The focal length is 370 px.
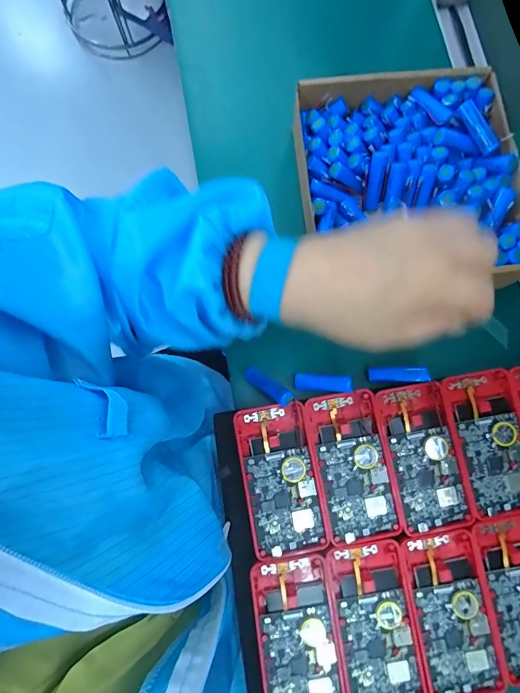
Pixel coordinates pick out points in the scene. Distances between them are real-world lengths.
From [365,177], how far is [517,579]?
1.229 feet

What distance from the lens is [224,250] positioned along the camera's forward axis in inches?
9.07

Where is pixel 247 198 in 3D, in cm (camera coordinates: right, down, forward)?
(-0.8, -9.2, 23.6)

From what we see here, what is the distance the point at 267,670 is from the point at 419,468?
20.1 cm

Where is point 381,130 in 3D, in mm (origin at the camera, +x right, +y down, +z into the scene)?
(115, -202, 354)

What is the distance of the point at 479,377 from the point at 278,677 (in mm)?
300

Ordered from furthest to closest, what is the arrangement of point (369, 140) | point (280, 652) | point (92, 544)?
point (369, 140) → point (280, 652) → point (92, 544)

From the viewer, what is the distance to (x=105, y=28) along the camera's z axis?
53.22 inches

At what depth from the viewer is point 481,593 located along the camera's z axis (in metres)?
0.286

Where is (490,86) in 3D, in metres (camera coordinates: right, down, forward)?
(0.218, -0.246, 0.355)

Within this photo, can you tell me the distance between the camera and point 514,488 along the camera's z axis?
0.307 metres

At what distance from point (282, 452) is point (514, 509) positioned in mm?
204

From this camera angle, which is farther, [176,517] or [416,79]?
[416,79]

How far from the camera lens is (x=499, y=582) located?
291 millimetres

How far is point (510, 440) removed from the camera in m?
0.312

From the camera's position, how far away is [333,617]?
283 mm

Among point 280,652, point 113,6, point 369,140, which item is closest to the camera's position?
point 280,652

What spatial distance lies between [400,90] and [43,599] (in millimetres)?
464

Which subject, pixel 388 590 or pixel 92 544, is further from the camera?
pixel 388 590

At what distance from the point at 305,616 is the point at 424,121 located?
0.451m

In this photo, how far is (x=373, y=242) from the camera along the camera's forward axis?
0.230 metres

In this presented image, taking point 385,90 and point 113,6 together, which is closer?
point 385,90

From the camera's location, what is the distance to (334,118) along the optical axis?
357 millimetres
